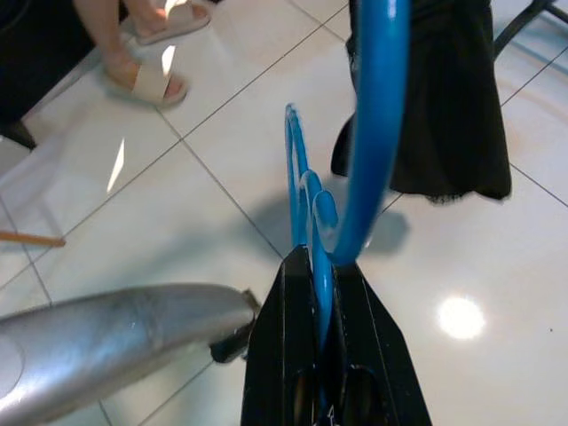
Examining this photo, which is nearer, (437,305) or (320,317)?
(320,317)

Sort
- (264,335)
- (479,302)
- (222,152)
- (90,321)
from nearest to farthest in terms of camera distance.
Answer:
1. (264,335)
2. (90,321)
3. (479,302)
4. (222,152)

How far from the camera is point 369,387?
0.208ft

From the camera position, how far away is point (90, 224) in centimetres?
94.7

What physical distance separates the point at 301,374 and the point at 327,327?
13 millimetres

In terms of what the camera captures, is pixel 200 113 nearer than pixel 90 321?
No

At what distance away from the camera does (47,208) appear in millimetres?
987

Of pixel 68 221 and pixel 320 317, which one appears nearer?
pixel 320 317

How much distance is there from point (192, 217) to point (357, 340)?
0.87 m

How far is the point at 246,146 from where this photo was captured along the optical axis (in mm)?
933

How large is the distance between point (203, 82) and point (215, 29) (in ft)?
0.60

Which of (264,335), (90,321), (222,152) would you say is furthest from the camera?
(222,152)

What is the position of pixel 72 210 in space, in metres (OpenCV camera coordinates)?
(-0.564, 0.007, 0.970)

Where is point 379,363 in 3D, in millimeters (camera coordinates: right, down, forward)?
(17, 28, 65)

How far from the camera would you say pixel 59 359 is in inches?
9.82

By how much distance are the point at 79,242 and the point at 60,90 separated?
509 mm

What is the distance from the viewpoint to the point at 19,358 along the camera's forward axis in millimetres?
233

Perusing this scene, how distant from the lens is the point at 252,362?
0.222 ft

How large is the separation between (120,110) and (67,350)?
3.068 ft

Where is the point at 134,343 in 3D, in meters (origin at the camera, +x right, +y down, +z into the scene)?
(-0.121, 0.111, 0.296)

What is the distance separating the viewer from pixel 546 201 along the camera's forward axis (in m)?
0.76

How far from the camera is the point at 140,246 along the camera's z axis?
2.961 ft

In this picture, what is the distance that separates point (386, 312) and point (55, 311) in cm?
28.1
